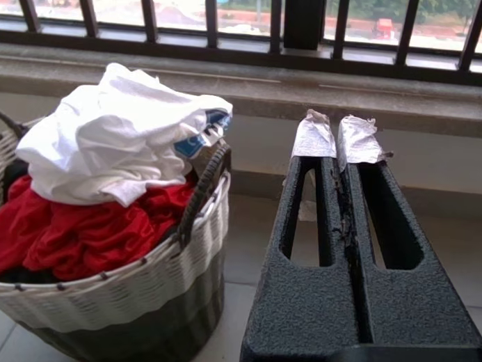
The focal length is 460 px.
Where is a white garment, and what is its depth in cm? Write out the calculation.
Pixel: (97, 152)
Endpoints: (58, 201), (176, 91)
Span in pixels = sqrt((176 - 58)^2 + (201 - 91)^2) = 161 px
Actual span: about 19.4 cm
Depth = focal length * actual span / span in pixels = 460 * 19.4 / 161 = 55.4 cm
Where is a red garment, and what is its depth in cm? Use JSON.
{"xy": [76, 241], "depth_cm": 52.7}
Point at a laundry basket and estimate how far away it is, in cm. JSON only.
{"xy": [129, 319], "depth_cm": 58.7}
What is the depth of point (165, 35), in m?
0.968
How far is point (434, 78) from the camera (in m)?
0.953
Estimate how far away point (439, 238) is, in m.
1.006
